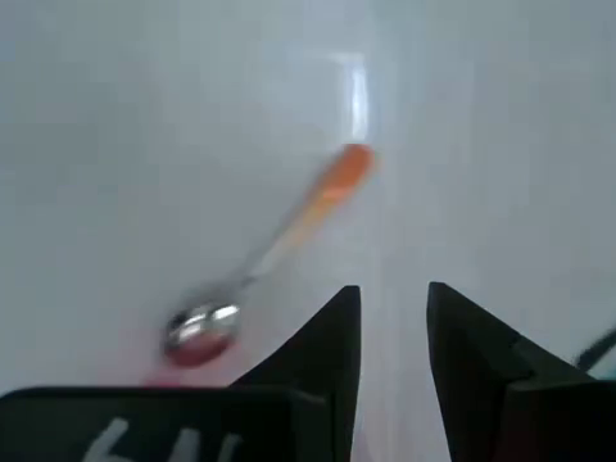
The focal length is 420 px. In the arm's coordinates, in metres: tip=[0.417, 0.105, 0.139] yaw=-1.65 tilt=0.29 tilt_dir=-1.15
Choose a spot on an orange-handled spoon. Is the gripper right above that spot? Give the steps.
Orange-handled spoon: at (275, 257)
Going straight down, the gripper lands at: (306, 215)
Offset right in the image ≈ -0.018 m
Offset up in the image ≈ -0.024 m
Image right, in the arm's axes = (cos(yaw), sin(yaw)) = (cos(-1.65), sin(-1.65)) = (-0.079, -0.997)
Image up, in the arm's axes = (-sin(yaw), cos(yaw)) = (0.997, -0.079)
Move = offset right × image right + offset up × image up = -0.018 × (-0.079, -0.997) + (-0.024) × (0.997, -0.079) = (-0.023, 0.020) m
New position = tip + move = (0.417, 0.105) + (-0.023, 0.020) = (0.394, 0.125) m
Distance to move = √((-0.023)² + 0.020²) = 0.030 m
Lined up (within 0.02 m)? 0.030 ≥ 0.02, so no
